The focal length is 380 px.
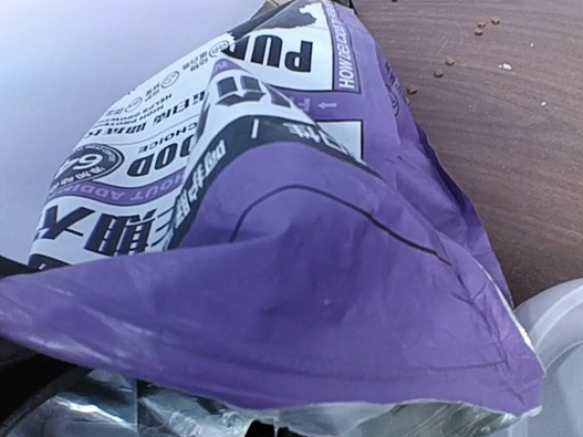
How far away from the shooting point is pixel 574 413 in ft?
0.477

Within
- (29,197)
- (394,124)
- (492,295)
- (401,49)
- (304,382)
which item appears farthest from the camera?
(29,197)

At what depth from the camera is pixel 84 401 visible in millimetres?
103

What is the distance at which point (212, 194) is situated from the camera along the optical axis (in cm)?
8.0

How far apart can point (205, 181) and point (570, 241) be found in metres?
0.235

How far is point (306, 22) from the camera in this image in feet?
0.592

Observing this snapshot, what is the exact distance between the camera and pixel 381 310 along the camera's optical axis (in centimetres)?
6.9

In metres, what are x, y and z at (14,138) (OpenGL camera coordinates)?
(-0.317, 0.095, -0.344)

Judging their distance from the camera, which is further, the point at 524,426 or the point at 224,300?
the point at 524,426

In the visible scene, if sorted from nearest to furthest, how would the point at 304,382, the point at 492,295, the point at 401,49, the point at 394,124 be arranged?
the point at 304,382 → the point at 492,295 → the point at 394,124 → the point at 401,49

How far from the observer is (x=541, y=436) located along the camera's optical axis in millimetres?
147

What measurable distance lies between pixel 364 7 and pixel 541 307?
0.404 meters

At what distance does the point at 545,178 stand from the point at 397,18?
10.15 inches

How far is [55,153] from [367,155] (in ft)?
1.354

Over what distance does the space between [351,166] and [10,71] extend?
16.90 inches

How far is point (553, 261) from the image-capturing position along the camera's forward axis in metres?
0.200

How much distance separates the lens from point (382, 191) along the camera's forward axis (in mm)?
82

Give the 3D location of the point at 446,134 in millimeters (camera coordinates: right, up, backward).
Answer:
(123, 68, -278)

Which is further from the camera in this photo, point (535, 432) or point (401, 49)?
point (401, 49)

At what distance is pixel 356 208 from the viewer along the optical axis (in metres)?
0.074

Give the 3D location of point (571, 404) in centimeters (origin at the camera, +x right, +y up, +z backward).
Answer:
(15.5, -10.0, -14.8)

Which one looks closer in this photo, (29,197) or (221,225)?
(221,225)

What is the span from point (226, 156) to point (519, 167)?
240mm
